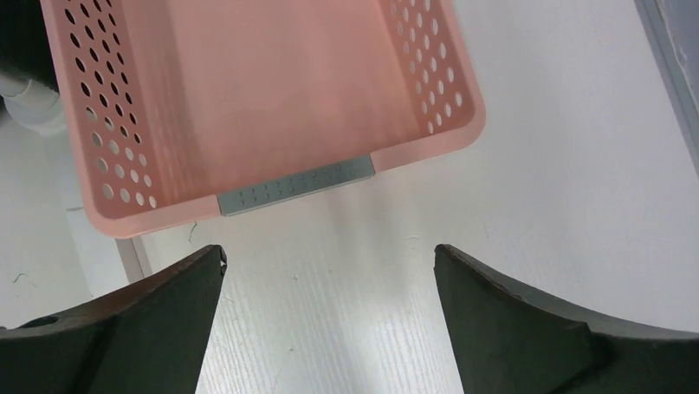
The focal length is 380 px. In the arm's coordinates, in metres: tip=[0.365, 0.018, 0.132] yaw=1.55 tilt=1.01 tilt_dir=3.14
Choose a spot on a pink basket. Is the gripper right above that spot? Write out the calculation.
Pink basket: at (229, 95)
Where the gripper would land: (334, 254)
Error right in the image ≈ -0.077 m
Error up in the image ≈ 0.117 m
Image right, in the arm's axes = (cos(yaw), sin(yaw)) = (cos(1.55), sin(1.55)) = (0.021, 1.000)
Image up, in the arm's axes = (-sin(yaw), cos(yaw)) = (-1.000, 0.021)
Move = error right × image right + error up × image up = -0.077 × (0.021, 1.000) + 0.117 × (-1.000, 0.021) = (-0.119, -0.075) m
Goal = tip + move = (0.365, 0.018) + (-0.119, -0.075) = (0.246, -0.057) m
Length of the move = √((-0.119)² + (-0.075)²) = 0.141 m
Lined up (within 0.02 m)? 0.141 ≥ 0.02, so no
